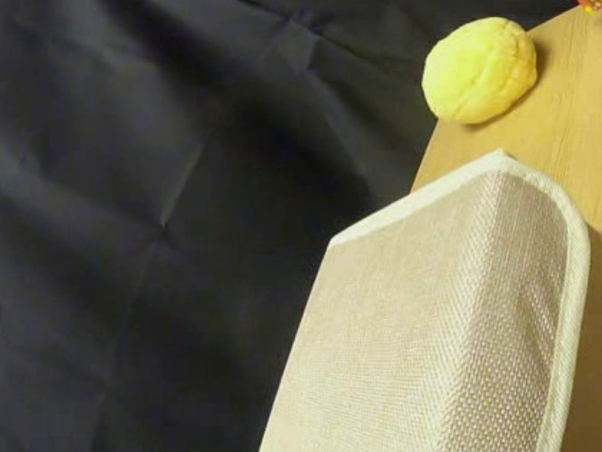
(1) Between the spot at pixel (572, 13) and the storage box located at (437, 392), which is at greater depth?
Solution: the spot at pixel (572, 13)
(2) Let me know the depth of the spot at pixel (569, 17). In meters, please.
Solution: 0.549 m
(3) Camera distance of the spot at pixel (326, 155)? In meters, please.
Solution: 1.107 m
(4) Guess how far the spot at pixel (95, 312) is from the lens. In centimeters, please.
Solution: 87.4 cm
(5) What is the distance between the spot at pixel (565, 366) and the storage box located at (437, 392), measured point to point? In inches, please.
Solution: 2.1 in
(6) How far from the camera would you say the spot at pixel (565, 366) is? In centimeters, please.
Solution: 14.9 cm
